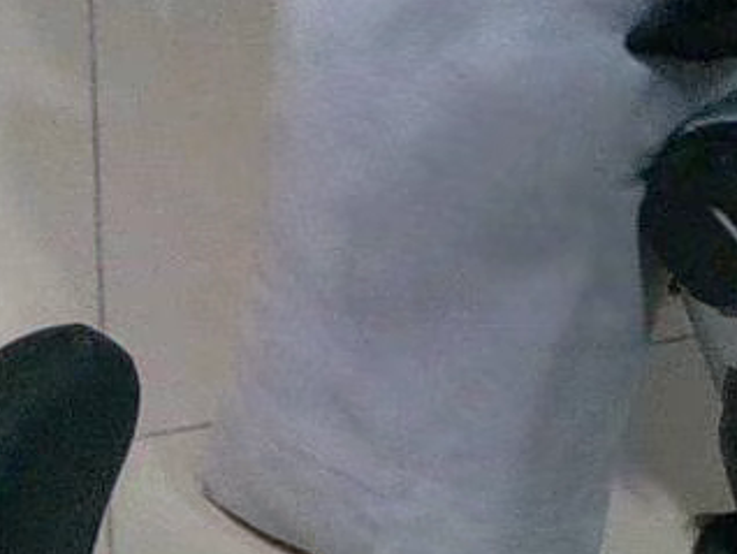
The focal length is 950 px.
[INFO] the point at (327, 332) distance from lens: 507 mm
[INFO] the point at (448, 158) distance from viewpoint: 438 mm
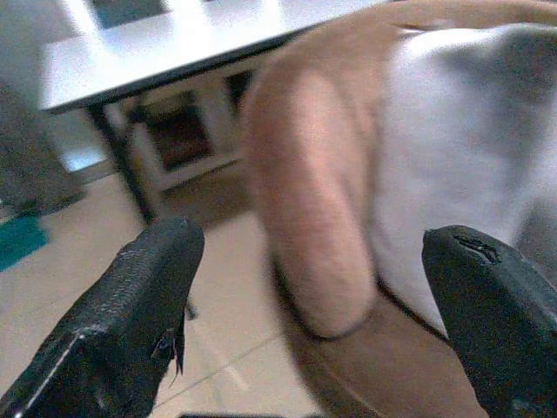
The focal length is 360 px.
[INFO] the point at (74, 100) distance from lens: 567 mm
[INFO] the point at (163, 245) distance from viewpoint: 75 mm
